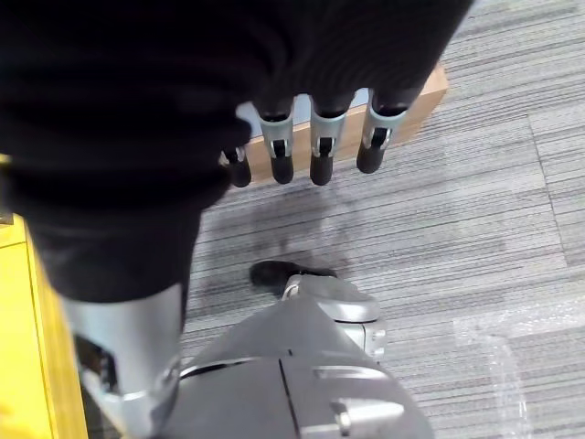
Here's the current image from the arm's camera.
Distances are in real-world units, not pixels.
The distance of point x=525, y=175 from point x=87, y=326 is about seventy-two centimetres.
From the viewpoint of this photo, point x=404, y=70 is nine centimetres away.
Point x=525, y=175 sits deeper in the scene than point x=87, y=93, by fifty-one centimetres.
Relative to the camera, point x=402, y=281 sits at a depth of fifty-eight centimetres.
The straight-line distance between point x=309, y=262 and point x=60, y=315 is forty-five centimetres.
Along the camera's viewing axis, point x=60, y=315 is forty-eight centimetres out.
